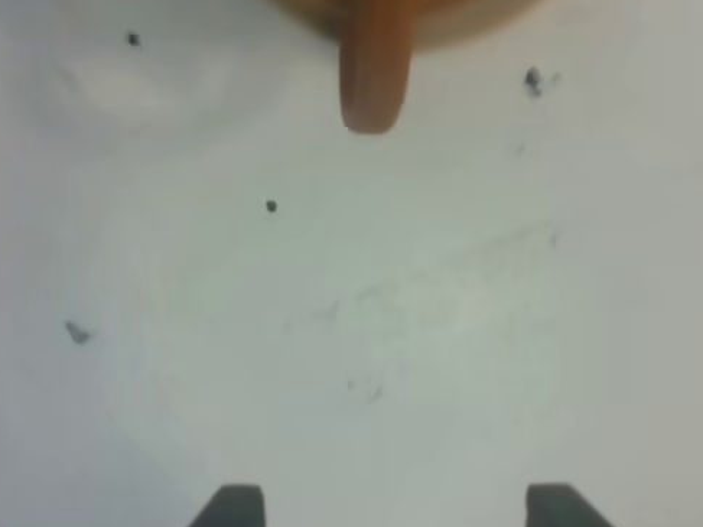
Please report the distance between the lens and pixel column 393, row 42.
Approx. 21.6 cm.
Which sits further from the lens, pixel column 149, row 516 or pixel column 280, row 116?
Pixel column 149, row 516.
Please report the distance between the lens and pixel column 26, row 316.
Approx. 26.7 cm.
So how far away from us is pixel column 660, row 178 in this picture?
Approx. 24.9 cm.
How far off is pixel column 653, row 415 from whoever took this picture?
Approx. 27.5 cm.
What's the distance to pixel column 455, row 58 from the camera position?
Approx. 24.0 cm.
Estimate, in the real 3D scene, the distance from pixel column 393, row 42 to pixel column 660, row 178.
Approx. 9.0 cm.
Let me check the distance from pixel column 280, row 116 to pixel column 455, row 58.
Approx. 5.0 cm.
